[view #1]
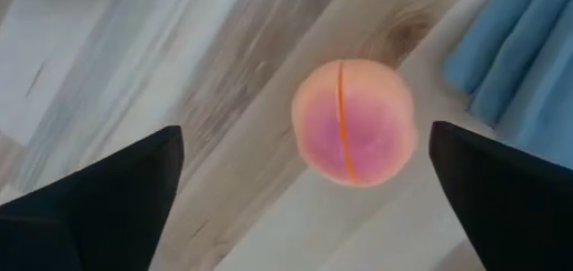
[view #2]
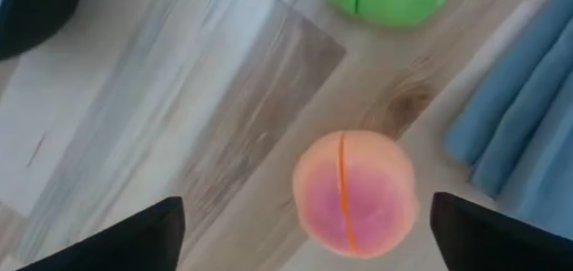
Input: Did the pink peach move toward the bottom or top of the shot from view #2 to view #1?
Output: Top
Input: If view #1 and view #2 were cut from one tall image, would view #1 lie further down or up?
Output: Down
